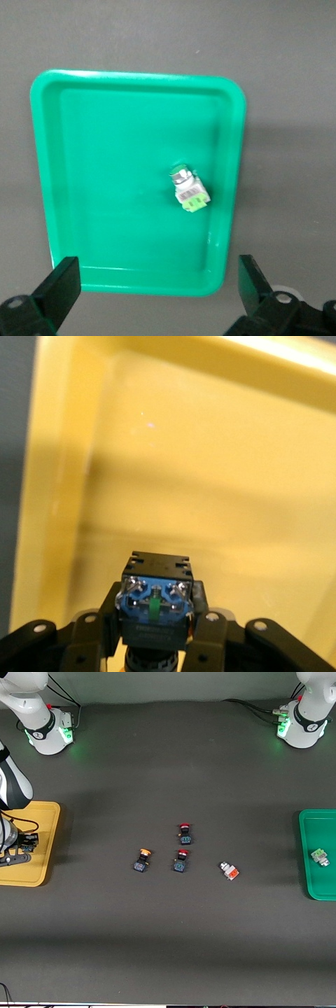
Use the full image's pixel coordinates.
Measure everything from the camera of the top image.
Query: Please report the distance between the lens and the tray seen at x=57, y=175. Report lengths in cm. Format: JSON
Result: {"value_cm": 37.4}
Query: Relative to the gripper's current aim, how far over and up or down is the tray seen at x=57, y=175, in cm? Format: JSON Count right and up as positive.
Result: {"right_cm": -15.6, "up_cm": 3.8}
